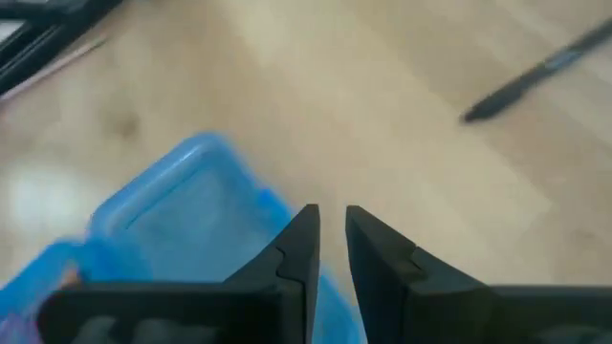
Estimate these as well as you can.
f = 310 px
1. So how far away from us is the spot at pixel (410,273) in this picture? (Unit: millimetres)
61
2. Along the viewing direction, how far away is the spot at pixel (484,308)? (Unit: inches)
1.4
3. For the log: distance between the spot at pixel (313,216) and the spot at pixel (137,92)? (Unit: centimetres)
34.2
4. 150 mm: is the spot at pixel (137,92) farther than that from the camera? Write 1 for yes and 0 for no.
1
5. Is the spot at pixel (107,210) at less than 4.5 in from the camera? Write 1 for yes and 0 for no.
0
